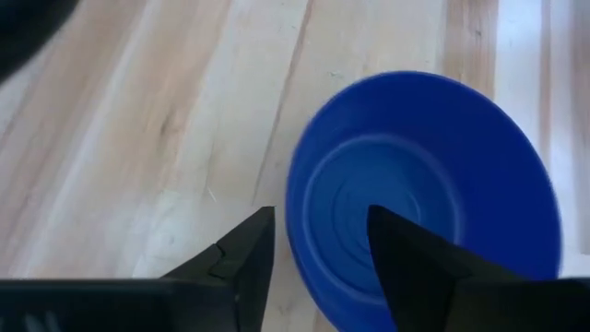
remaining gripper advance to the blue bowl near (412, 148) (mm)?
about 52mm
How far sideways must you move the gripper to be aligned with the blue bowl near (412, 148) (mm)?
49mm right
